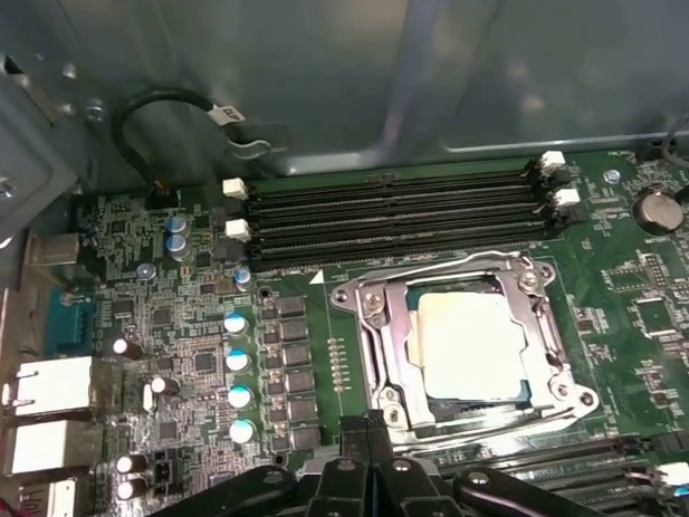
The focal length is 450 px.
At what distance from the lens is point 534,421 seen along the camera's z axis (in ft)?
0.573

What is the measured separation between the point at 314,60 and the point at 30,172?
0.098m

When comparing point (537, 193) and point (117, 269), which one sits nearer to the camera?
point (117, 269)

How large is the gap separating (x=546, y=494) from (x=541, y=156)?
0.512 feet

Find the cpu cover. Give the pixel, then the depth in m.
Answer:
(386, 353), 0.178 m

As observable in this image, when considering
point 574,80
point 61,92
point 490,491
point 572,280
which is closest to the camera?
point 490,491

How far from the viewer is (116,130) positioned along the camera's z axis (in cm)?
15.6

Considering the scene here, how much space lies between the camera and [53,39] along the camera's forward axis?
0.127 m

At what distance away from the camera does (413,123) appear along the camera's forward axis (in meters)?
0.193

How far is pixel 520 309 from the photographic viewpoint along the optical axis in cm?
18.7

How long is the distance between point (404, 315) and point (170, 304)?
0.098m

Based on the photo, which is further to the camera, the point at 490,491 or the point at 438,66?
the point at 438,66

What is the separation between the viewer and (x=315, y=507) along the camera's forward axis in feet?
0.290

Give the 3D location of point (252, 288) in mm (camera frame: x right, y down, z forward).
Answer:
(-39, 13, 189)

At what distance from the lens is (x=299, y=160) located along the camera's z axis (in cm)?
20.9

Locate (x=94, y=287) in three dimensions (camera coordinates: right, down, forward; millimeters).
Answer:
(-105, 12, 183)

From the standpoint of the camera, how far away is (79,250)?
0.166 meters

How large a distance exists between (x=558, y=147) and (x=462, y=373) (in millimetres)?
129
